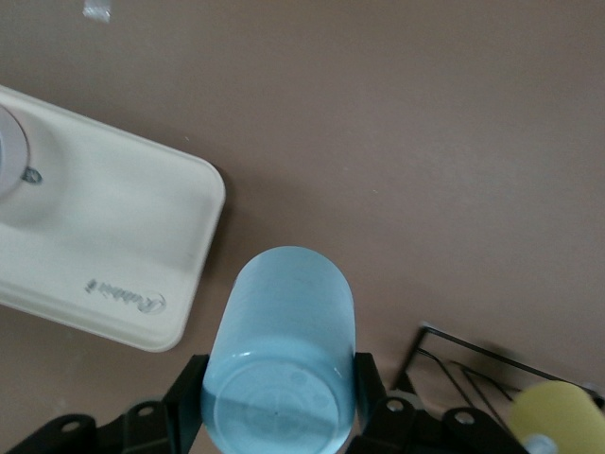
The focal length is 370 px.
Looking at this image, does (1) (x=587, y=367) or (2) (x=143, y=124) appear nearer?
(2) (x=143, y=124)

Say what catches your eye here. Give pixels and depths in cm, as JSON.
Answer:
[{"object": "light blue cup", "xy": [284, 351], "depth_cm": 12.8}]

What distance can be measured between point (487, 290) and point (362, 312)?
13.9 centimetres

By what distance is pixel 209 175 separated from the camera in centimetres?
37.6

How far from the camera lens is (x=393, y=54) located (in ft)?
1.167

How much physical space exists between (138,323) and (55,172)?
0.181 meters

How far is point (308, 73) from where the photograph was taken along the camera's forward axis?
359mm

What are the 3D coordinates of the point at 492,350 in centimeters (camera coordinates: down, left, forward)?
(13.6, -21.3, 41.5)

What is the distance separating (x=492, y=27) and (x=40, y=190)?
1.587 feet

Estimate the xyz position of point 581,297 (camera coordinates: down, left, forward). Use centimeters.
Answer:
(7.4, -30.7, 40.3)

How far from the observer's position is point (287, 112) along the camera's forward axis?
1.203 feet

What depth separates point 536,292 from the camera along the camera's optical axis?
0.402 meters

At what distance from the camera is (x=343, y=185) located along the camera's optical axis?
380 mm

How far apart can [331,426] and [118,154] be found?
348 millimetres

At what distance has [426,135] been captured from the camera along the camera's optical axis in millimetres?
370

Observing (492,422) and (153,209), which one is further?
(153,209)

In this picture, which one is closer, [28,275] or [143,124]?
[143,124]

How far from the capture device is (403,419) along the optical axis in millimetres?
106
